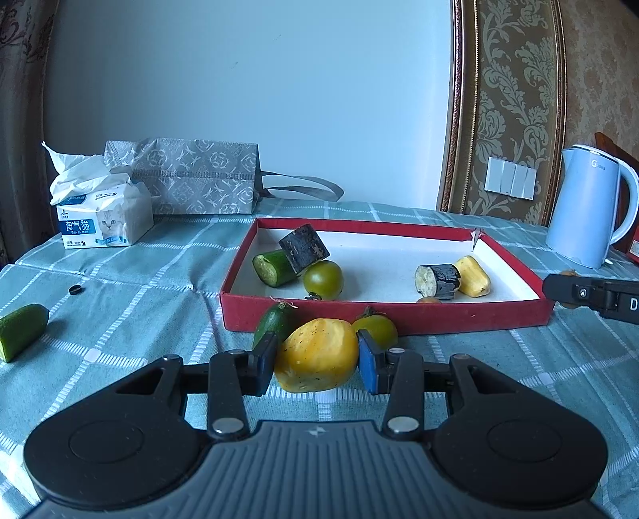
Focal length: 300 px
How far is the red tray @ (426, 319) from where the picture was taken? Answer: 22.1 cm.
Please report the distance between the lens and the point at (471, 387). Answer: 7.2 cm.
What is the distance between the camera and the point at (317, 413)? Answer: 16.3 cm.
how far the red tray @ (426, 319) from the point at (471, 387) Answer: 15.5 cm.
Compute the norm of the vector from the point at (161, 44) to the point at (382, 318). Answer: 89.0 cm.
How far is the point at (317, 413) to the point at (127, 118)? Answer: 90.2 cm.
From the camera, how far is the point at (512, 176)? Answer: 64.8 cm.
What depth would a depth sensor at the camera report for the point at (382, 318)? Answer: 19.8 cm.
